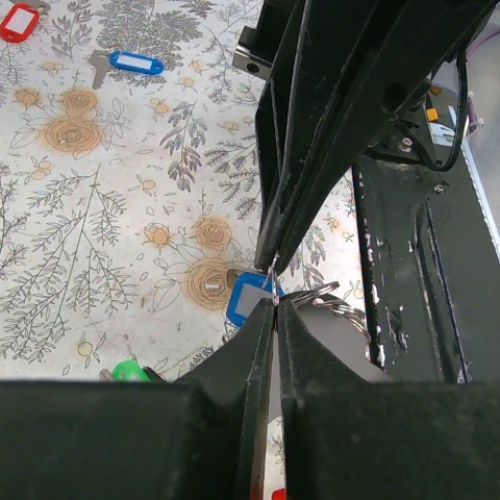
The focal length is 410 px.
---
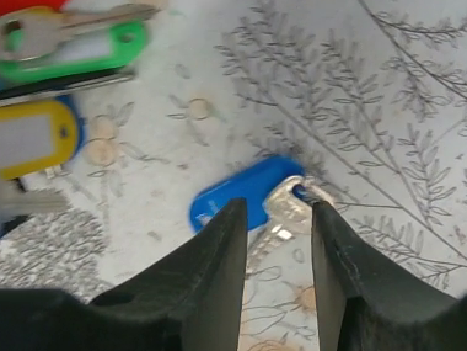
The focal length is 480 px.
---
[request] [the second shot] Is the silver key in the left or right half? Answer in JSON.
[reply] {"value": "left"}
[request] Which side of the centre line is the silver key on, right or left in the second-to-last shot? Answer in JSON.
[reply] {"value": "left"}
